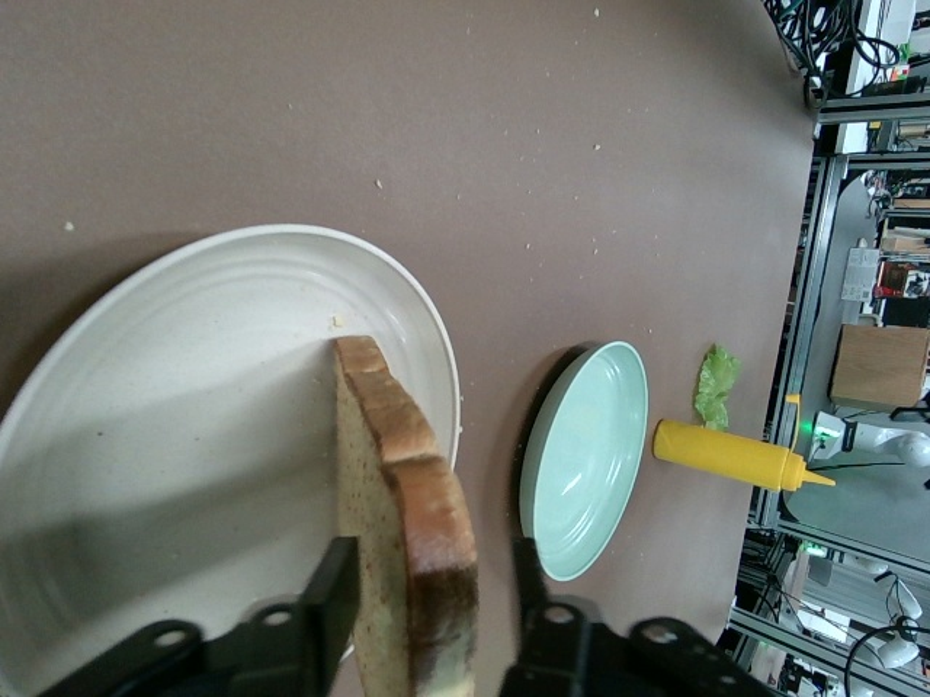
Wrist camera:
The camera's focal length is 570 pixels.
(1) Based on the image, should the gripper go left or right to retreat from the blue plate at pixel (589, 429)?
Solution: left
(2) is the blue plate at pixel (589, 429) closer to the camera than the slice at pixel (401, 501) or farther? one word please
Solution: farther
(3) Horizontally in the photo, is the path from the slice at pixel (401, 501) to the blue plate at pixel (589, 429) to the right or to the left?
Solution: right
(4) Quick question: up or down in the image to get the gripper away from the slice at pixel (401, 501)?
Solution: down
